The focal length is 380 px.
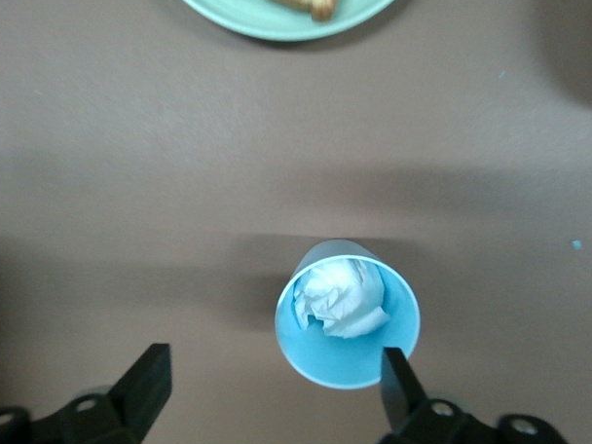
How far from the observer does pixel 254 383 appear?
30.0cm

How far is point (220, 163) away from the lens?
0.883 feet

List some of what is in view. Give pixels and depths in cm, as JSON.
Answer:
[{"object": "crumpled white wad", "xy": [341, 298], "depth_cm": 24.3}]

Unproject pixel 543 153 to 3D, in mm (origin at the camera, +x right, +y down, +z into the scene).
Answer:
(173, -48, 260)

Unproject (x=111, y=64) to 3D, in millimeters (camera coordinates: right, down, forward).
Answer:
(-126, -108, 259)

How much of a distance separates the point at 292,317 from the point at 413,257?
103mm

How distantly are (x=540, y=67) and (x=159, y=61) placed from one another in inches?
10.14

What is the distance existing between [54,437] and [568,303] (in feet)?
1.06

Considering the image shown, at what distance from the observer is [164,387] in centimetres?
14.6

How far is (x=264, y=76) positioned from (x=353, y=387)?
20.3 cm

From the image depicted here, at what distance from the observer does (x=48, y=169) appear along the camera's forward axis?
0.899 feet

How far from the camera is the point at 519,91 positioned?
253mm

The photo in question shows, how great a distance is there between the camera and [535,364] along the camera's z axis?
0.950ft

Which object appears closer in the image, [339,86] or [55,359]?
[339,86]

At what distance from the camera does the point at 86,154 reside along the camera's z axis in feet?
0.89

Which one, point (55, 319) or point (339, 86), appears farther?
point (55, 319)

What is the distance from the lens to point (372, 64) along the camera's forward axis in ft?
0.83

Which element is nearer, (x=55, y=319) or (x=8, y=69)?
(x=8, y=69)
